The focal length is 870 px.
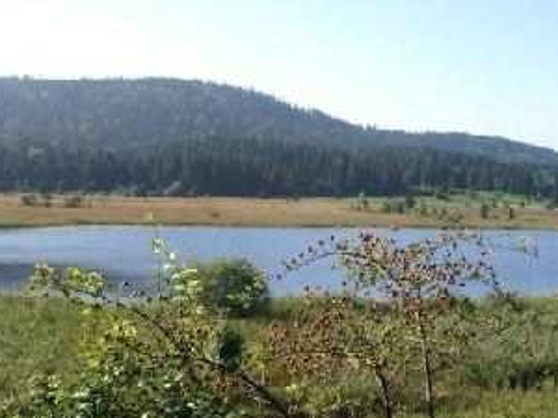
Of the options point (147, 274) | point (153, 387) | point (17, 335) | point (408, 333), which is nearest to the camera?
point (153, 387)

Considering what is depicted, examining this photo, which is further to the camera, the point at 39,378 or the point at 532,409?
the point at 532,409

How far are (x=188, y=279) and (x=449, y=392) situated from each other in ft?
63.8

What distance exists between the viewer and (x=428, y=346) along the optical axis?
25.3 feet

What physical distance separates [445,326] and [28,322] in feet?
86.0

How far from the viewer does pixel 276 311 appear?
36.8 meters

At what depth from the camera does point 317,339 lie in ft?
24.2

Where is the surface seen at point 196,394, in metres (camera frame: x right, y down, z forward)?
(-0.60, 1.34, 6.32)

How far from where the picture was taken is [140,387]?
6.21 metres

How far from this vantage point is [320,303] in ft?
25.8

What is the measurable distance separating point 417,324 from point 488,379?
19299mm

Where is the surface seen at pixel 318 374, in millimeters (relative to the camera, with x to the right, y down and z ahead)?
(336, 1382, 7261)

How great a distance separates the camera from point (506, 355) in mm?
27157

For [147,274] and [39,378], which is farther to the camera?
[147,274]

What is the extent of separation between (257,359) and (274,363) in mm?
570

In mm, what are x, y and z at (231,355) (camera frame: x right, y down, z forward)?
(-1285, 4013, 23830)

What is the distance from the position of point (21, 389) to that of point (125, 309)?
1547 cm

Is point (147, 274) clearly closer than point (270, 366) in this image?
No

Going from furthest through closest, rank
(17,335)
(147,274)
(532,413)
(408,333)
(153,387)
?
(147,274) > (17,335) > (532,413) > (408,333) > (153,387)

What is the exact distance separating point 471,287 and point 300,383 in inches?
2102

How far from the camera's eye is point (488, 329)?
25.9ft

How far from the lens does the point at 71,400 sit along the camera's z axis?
6.17 meters

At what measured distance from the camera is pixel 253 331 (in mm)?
31452
